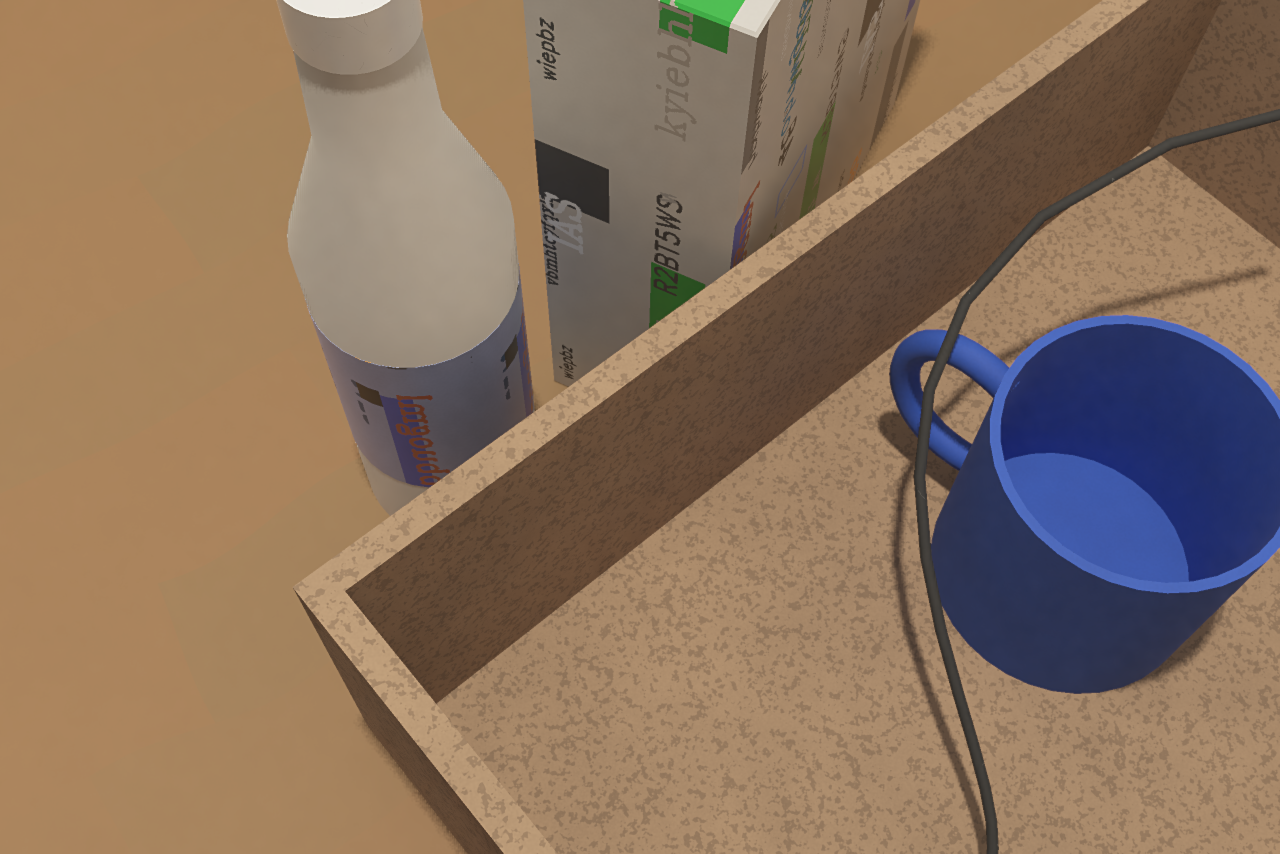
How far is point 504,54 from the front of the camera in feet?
1.949

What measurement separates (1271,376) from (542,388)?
0.263 metres

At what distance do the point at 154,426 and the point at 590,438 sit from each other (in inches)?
7.77

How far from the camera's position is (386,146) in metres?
0.333

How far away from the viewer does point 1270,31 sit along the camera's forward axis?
1.620ft

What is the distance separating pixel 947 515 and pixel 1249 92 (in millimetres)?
196

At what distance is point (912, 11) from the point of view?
52.6cm

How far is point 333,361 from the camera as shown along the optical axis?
408 millimetres

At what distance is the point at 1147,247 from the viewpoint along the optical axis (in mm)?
549

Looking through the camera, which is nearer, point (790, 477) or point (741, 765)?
point (741, 765)

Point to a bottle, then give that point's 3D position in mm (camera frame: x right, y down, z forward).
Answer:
[402, 250], at (-58, -43, 356)

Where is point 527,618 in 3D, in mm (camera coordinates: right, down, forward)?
(-36, 61, 464)

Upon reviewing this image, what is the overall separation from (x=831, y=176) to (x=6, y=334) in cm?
30.4

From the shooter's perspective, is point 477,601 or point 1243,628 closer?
point 477,601

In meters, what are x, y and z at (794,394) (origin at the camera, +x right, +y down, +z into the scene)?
(0.052, -0.011, 0.489)

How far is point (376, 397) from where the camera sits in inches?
16.13

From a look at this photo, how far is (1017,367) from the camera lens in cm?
42.1
